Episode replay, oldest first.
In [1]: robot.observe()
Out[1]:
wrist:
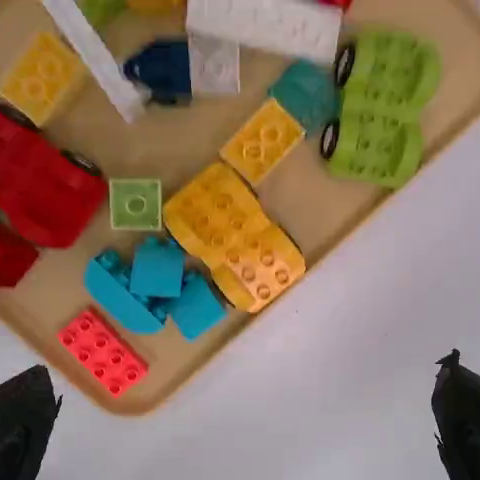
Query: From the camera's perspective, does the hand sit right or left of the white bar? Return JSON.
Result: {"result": "left"}
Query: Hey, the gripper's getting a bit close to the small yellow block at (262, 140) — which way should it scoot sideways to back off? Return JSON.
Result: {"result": "left"}
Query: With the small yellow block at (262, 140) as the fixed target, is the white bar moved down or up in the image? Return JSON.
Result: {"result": "down"}
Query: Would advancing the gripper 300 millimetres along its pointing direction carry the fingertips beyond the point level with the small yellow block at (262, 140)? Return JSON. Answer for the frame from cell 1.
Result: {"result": true}
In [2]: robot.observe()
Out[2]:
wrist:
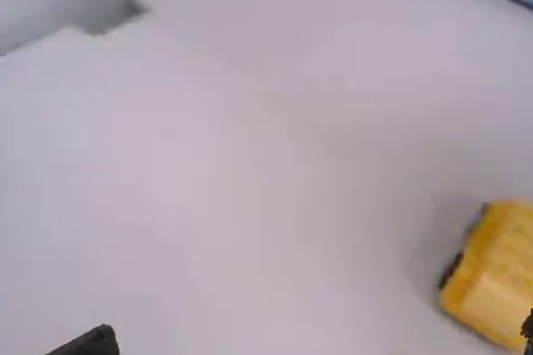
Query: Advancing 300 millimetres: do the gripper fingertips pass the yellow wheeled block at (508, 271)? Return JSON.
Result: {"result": true}
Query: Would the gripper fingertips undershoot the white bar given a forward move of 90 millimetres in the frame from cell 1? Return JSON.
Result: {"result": true}
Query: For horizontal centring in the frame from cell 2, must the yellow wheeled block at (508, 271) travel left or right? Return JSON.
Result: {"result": "left"}
